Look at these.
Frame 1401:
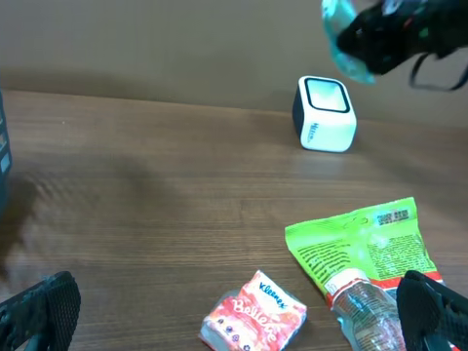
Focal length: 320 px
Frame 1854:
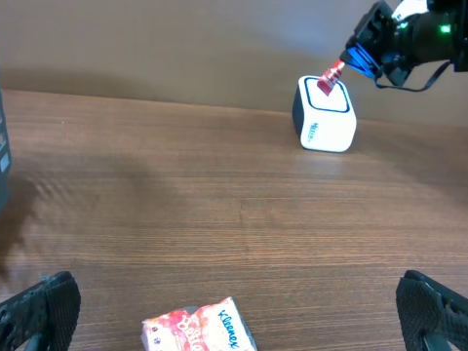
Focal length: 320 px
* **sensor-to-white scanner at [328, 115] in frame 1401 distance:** 501 millimetres
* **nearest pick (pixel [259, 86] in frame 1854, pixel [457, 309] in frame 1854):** Pixel [457, 309] in frame 1854
